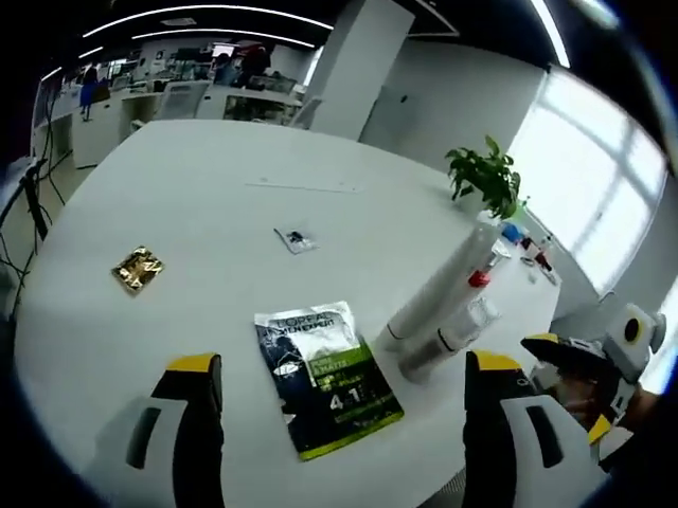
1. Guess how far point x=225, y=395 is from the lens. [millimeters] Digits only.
152
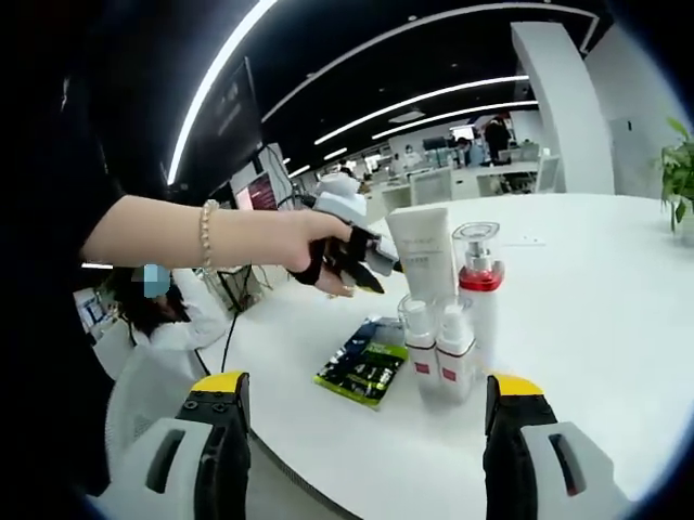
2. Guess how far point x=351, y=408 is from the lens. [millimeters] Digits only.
236
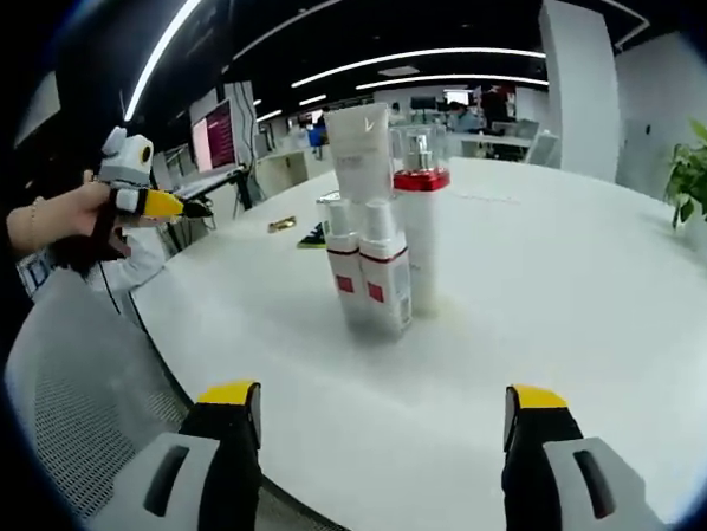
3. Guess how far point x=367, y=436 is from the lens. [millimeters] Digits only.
138
